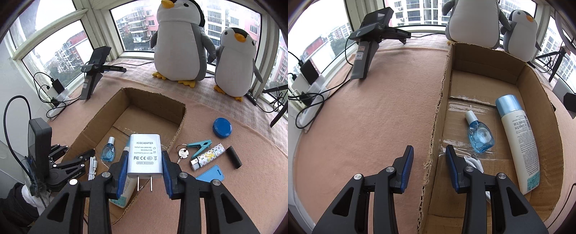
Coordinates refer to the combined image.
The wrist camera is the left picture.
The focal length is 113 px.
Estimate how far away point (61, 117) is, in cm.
39.8
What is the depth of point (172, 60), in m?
0.281
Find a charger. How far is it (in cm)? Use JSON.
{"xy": [145, 155], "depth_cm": 11.2}
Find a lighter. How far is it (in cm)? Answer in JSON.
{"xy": [207, 156], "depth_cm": 18.4}
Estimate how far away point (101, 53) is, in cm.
32.5
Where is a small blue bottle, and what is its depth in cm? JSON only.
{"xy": [108, 153], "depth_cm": 23.3}
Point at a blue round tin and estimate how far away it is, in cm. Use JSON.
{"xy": [222, 127], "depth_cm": 20.6}
